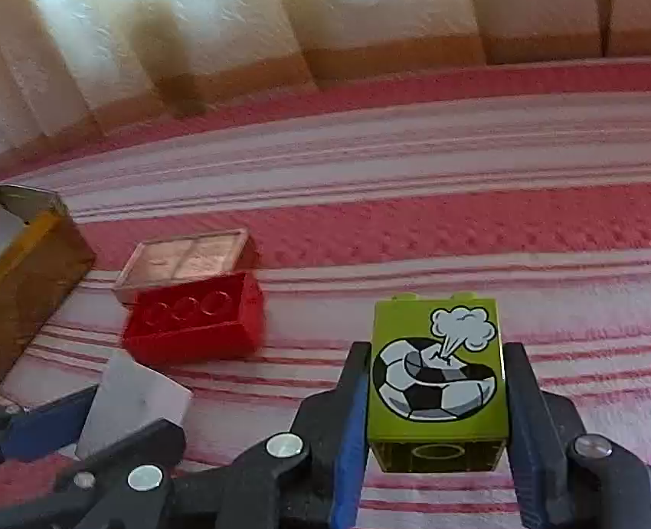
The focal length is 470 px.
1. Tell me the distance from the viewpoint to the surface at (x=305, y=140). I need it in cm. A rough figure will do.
about 34 cm
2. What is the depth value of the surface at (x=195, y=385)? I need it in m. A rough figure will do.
about 0.20 m
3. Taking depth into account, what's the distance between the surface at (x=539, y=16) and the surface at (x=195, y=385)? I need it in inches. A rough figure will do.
about 14 in
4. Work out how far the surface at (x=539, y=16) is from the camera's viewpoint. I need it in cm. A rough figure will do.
about 31 cm
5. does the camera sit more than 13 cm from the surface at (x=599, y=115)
yes
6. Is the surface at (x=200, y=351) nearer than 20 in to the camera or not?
yes
